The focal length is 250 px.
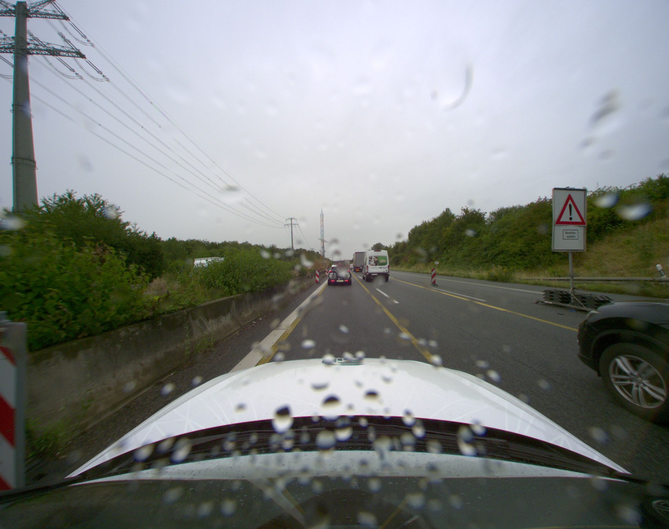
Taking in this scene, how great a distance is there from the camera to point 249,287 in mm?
7048

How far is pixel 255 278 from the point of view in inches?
281

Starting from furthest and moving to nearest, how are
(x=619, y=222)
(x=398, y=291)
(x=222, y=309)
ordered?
(x=619, y=222) > (x=398, y=291) > (x=222, y=309)

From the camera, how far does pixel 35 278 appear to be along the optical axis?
8.35 ft

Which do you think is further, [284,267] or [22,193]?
[22,193]

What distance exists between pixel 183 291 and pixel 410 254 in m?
67.5

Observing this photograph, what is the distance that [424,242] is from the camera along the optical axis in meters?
57.0

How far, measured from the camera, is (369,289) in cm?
1501

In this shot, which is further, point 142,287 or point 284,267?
point 284,267

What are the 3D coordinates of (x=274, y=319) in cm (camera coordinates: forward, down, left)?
(709, 158, 183)

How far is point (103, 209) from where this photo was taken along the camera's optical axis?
2421 cm

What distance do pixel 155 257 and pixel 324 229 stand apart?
2719 cm

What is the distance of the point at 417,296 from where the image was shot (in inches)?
452

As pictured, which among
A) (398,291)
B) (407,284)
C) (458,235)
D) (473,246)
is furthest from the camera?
(458,235)

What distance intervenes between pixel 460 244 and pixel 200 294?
44584mm

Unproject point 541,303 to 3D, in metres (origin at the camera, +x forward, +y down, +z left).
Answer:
(9.10, 1.44, -7.34)

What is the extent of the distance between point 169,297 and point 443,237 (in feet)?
165

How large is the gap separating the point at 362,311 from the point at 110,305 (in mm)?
6361

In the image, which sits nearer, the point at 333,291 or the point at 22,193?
the point at 333,291

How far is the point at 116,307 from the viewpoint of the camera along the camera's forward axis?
109 inches

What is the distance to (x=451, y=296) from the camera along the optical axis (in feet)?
36.7

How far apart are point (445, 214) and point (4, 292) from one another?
54.5 metres

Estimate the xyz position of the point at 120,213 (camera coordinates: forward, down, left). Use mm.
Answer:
(26410, -5155, 23060)
